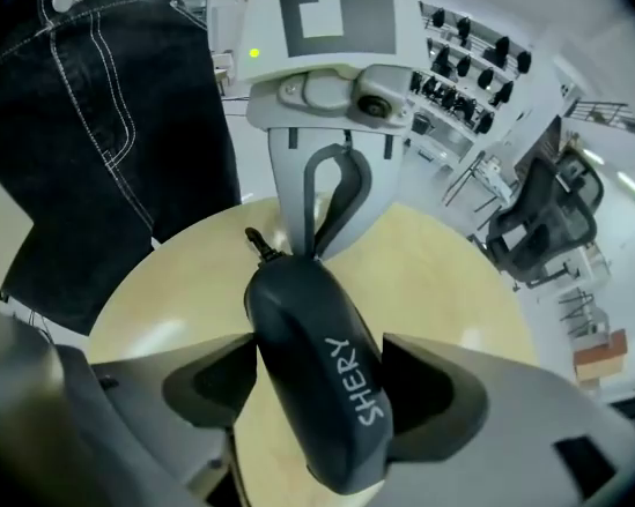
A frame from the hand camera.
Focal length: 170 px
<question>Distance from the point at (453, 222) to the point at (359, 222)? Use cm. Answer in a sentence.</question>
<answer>The distance of the point at (359, 222) from the point at (453, 222) is about 187.3 cm.</answer>
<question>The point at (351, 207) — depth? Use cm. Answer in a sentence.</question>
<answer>From where the picture was taken, the point at (351, 207) is about 12.8 cm away.</answer>
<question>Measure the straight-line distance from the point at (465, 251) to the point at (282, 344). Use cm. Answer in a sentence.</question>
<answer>The point at (465, 251) and the point at (282, 344) are 27.6 cm apart.</answer>
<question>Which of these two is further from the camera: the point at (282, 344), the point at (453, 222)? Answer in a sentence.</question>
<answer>In terms of distance to the camera, between the point at (282, 344) and the point at (453, 222) the larger belongs to the point at (453, 222).</answer>
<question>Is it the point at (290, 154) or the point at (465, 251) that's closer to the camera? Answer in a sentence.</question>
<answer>From the camera's viewpoint, the closer of the point at (290, 154) and the point at (465, 251) is the point at (290, 154).</answer>
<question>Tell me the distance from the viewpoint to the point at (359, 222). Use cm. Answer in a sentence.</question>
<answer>The depth of the point at (359, 222) is 13.2 cm.</answer>
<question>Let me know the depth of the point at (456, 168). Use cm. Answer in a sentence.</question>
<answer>The point at (456, 168) appears at a camera distance of 165.9 cm.</answer>
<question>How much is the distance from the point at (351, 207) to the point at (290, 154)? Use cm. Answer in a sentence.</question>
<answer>The Euclidean distance from the point at (351, 207) to the point at (290, 154) measures 5.7 cm.</answer>
